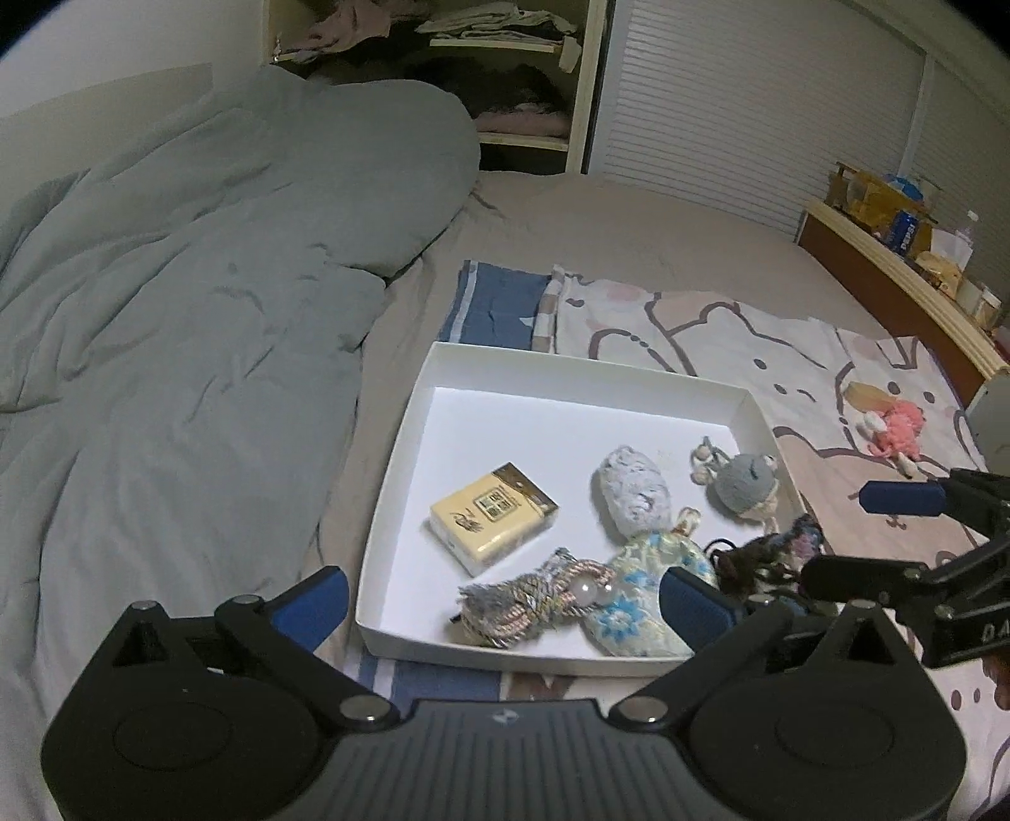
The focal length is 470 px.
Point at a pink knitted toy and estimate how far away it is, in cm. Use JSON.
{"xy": [892, 431], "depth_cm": 43.3}
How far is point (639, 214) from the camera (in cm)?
89.0
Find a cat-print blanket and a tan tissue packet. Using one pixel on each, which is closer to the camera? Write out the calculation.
Cat-print blanket: pixel (797, 366), depth ≈ 54.3 cm
Tan tissue packet: pixel (485, 520), depth ≈ 31.3 cm
Depths: 31.3 < 54.3
Closer to the camera: tan tissue packet
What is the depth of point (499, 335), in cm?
51.4
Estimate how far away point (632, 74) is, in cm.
82.4
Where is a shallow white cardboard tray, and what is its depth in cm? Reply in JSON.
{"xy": [481, 408], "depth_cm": 42.7}
